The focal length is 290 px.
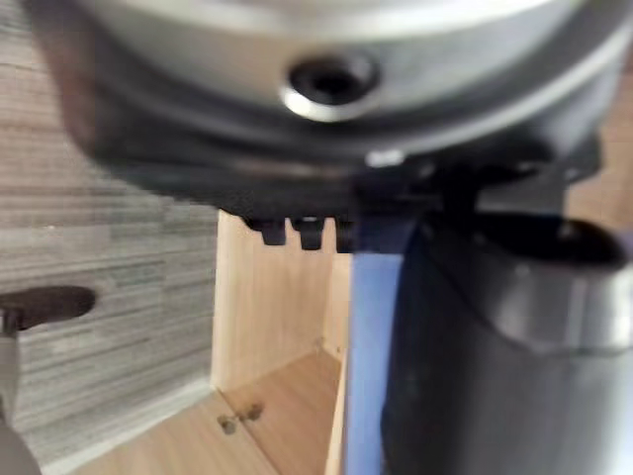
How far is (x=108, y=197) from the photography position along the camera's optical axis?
0.54 m

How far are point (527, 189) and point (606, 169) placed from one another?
1.973 ft

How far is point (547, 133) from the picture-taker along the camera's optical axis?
5.2 centimetres

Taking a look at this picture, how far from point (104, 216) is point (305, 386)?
2.048 ft

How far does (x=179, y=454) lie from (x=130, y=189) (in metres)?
0.57

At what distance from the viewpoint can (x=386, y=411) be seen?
0.270ft

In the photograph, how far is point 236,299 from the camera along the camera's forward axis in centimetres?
74.4

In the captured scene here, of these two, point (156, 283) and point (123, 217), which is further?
point (156, 283)

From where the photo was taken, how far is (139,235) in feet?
1.94

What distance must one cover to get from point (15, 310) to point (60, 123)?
1.038ft

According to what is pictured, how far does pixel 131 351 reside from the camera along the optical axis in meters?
0.66

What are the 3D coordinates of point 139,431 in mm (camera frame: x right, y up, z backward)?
(-446, -410, -692)

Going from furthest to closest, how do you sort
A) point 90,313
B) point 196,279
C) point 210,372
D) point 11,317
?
point 210,372, point 196,279, point 90,313, point 11,317

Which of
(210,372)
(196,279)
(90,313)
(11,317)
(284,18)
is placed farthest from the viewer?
(210,372)

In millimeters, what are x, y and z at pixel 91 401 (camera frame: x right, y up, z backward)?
(-513, -311, -633)

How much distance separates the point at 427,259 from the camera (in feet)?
0.18

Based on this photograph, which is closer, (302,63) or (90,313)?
(302,63)

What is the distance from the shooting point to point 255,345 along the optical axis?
83.0cm

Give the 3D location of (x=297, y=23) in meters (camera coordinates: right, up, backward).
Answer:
(-0.004, 0.029, -0.037)

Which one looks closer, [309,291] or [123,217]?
[123,217]

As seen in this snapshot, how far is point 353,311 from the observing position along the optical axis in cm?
9.2

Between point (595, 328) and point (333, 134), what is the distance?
4.7 cm
